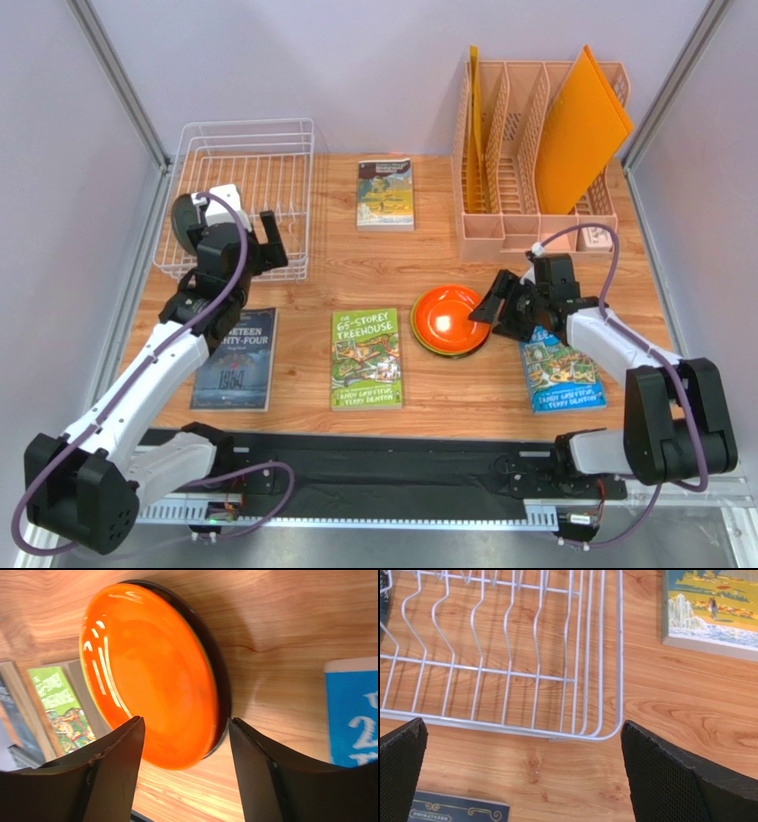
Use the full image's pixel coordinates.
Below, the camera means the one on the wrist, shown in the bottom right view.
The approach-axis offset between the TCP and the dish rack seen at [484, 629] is 22 centimeters.
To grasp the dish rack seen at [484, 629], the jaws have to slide left.
